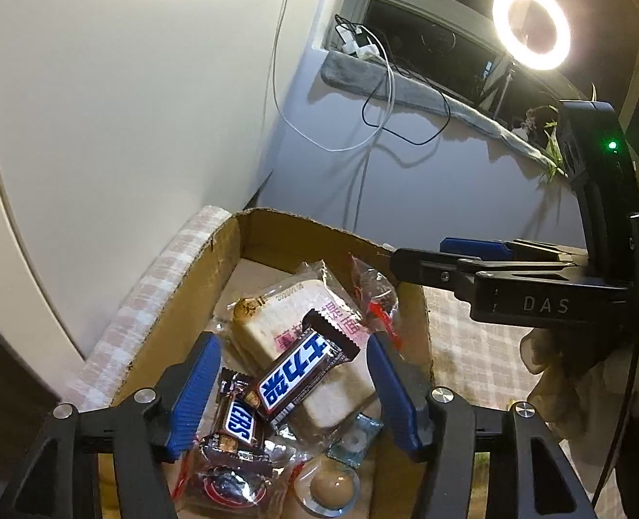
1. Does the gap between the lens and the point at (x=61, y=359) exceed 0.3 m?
no
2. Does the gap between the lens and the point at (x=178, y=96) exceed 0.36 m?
no
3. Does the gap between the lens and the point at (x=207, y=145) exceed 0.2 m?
yes
